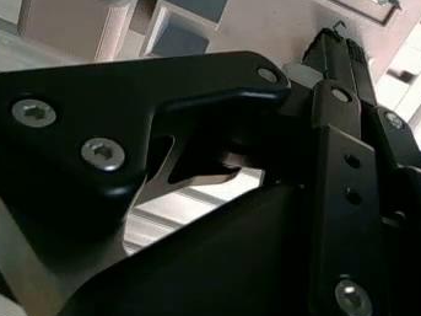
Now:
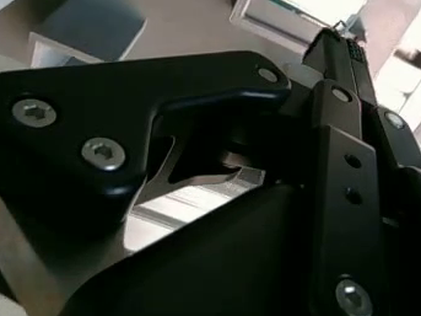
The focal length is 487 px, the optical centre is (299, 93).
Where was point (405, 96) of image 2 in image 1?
out of view
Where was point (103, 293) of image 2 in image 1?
on the gripper
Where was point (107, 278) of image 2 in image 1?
on the gripper
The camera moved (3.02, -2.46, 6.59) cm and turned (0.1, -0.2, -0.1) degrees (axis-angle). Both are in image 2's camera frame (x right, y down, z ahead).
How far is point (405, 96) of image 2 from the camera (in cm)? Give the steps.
In image 1: out of view, so can't triangulate
Depth: about 24.7 cm
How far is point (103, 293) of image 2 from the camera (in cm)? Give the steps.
In image 1: it moves with the camera, so can't triangulate
Depth: about 5.8 cm
